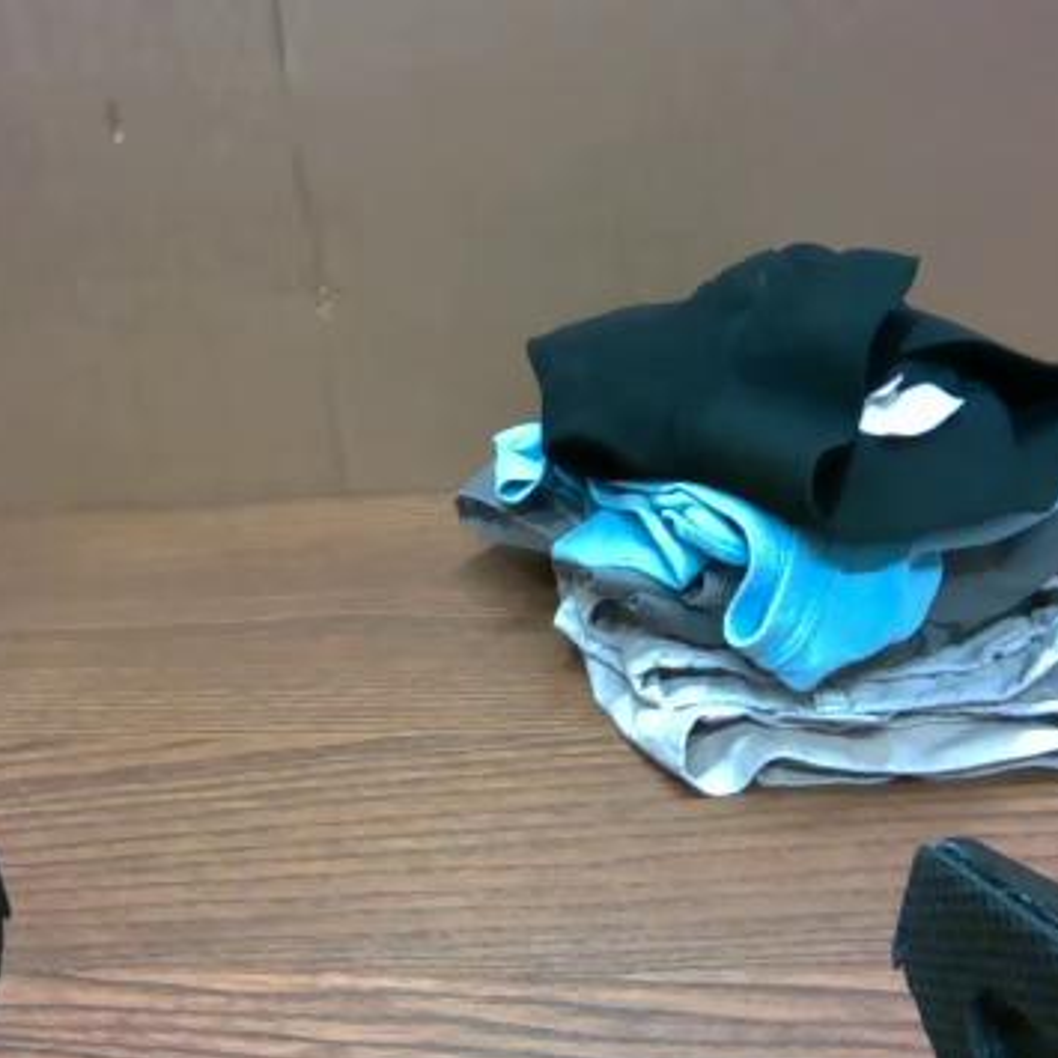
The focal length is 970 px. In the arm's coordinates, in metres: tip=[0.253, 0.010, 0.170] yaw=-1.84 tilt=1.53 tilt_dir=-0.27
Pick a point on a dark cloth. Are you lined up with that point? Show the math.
Dark cloth: pixel (701, 388)
Going straight down, the gripper lands: below the image
Gap right in the image ≈ 0.094 m
Gap up in the image ≈ 0.297 m
Image right, in the arm's axes = (cos(yaw), sin(yaw)) = (cos(-1.84), sin(-1.84)) = (-0.266, -0.964)
Image up, in the arm's axes = (-sin(yaw), cos(yaw)) = (0.964, -0.266)
Move = gap right · image right + gap up · image up = 0.094 · (-0.266, -0.964) + 0.297 · (0.964, -0.266) = (0.261, -0.170) m
Target = tip + move = (0.253, 0.010) + (0.261, -0.170) = (0.514, -0.160) m
Distance to move = √(0.261² + (-0.170)²) = 0.311 m
Lined up (within 0.02 m)? 0.311 ≥ 0.02, so no
